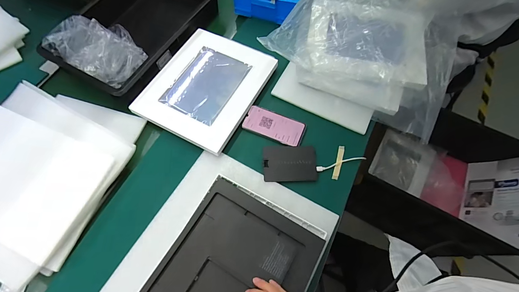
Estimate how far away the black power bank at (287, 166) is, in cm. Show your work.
Edge pixels: (263, 163), (316, 163)
Physical size across the view ≈ 12.0 cm
Size in the image = 316 − 263 = 53 px
Focal length ≈ 250 px
Depth = focal length × physical size / size in the image = 250 × 12.0 / 53 = 56.6 cm
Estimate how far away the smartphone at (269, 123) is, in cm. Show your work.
Edge pixels: (245, 116), (301, 137)
Physical size across the view ≈ 14.4 cm
Size in the image = √((301 − 245)² + (137 − 116)²) = 60 px
Depth = focal length × physical size / size in the image = 250 × 14.4 / 60 = 60.0 cm
